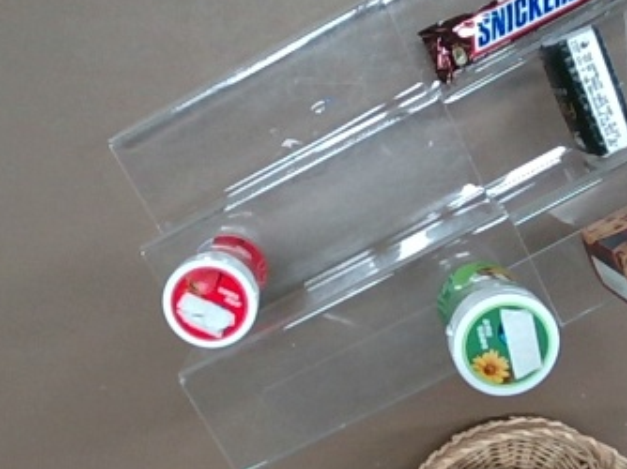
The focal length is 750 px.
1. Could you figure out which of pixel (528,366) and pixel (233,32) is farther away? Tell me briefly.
pixel (233,32)
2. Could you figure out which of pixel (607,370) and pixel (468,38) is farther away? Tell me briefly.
pixel (607,370)
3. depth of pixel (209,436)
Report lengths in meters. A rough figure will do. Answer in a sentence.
It's about 0.61 m away.
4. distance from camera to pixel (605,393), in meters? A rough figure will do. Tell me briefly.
Roughly 0.60 m.
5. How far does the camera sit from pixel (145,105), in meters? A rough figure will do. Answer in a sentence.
I'd say 0.57 m.
